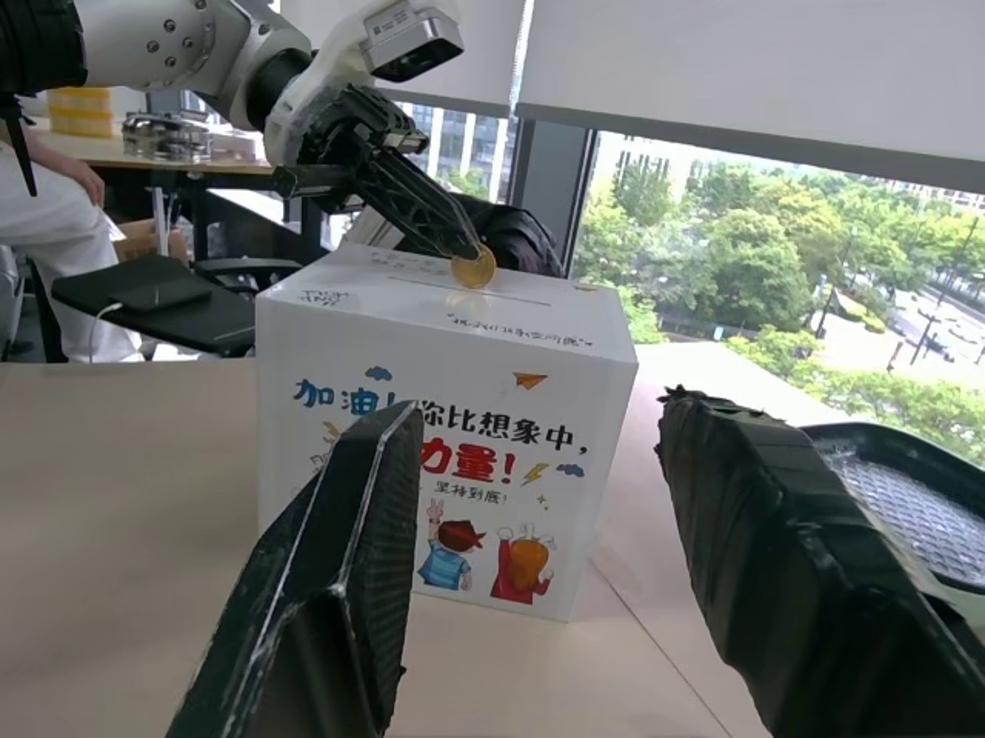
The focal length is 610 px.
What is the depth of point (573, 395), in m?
0.274
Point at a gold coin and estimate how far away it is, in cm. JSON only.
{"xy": [473, 272], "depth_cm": 31.7}
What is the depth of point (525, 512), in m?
0.305
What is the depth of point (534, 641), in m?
0.318
